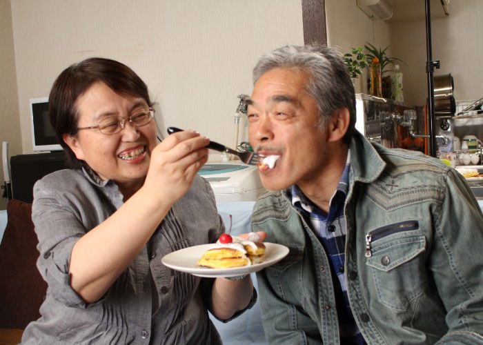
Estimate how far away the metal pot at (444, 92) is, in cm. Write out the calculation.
Edge pixels: (443, 74), (445, 115)
Real size ≈ 37.1 cm
Apparent size = √((445 - 443)² + (115 - 74)²) = 41 px
Focal length ≈ 490 px
Depth = focal length · real size / apparent size = 490 · 37.1 / 41 = 443.4 cm
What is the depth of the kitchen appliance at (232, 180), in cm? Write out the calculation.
Edge pixels: (199, 174), (259, 174)
Real size ≈ 33.6 cm
Apparent size = 259 - 199 = 60 px
Depth = focal length · real size / apparent size = 490 · 33.6 / 60 = 274.4 cm
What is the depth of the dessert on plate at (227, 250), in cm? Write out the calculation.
Edge pixels: (197, 263), (265, 247)
Real size ≈ 14.8 cm
Apparent size = √((265 - 197)² + (263 - 247)²) = 70 px
Depth = focal length · real size / apparent size = 490 · 14.8 / 70 = 103.6 cm
